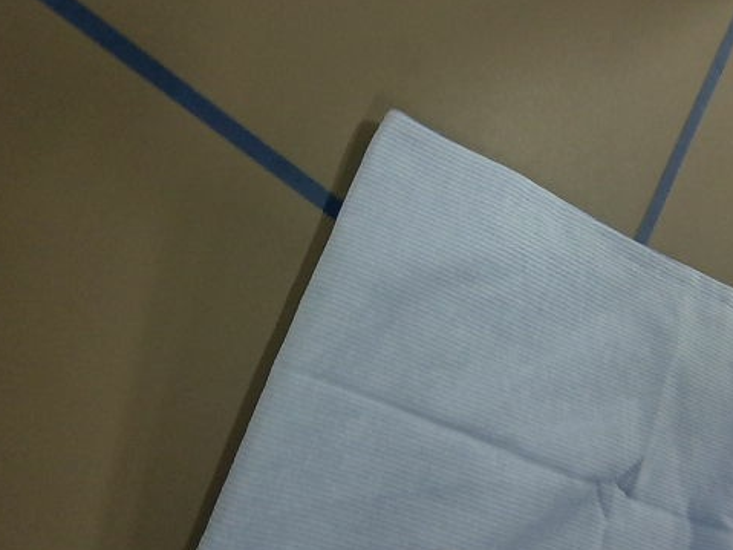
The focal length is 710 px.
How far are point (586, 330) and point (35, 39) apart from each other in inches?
12.14

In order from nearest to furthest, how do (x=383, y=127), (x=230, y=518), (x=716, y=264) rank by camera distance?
(x=230, y=518), (x=383, y=127), (x=716, y=264)

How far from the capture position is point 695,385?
42.6cm

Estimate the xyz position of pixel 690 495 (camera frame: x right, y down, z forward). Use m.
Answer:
(0.190, 0.129, 0.416)

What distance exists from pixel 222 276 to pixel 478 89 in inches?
6.76

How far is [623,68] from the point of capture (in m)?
0.425

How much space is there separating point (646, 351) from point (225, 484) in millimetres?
249

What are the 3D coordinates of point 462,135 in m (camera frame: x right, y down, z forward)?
(0.051, -0.074, 0.375)

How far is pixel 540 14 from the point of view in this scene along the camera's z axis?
403mm

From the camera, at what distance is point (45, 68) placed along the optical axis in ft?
0.980

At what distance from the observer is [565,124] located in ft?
1.326

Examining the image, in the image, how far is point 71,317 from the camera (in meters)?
0.298

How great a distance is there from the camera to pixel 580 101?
1.346 feet

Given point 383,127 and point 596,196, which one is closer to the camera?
point 383,127

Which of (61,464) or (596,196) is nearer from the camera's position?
(61,464)

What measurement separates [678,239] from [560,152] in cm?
10.0

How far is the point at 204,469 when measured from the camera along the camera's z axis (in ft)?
1.033

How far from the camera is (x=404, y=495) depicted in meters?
0.348

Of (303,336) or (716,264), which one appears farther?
(716,264)

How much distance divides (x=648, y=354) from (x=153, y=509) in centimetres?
28.0

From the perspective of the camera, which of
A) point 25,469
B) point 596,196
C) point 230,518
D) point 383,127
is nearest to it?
point 25,469

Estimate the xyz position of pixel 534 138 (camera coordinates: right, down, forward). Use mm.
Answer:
(95, -77, 395)

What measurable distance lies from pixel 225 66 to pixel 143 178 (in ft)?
0.214
